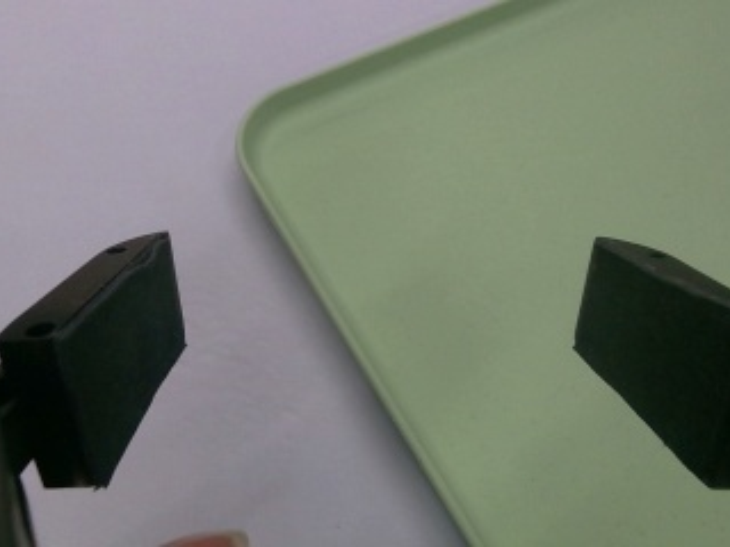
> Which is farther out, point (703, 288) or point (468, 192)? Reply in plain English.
Point (468, 192), by depth.
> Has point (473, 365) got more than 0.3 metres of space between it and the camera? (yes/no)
no
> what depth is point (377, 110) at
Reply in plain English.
I'd estimate 0.23 metres.
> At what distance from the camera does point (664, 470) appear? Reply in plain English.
Its depth is about 0.17 metres.
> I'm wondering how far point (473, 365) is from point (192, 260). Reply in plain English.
Roughly 0.11 metres.
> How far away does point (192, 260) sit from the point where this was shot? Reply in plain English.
It's about 0.19 metres away.
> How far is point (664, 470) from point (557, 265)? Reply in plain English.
About 0.08 metres apart.
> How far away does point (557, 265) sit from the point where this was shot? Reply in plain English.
Somewhere near 0.20 metres.
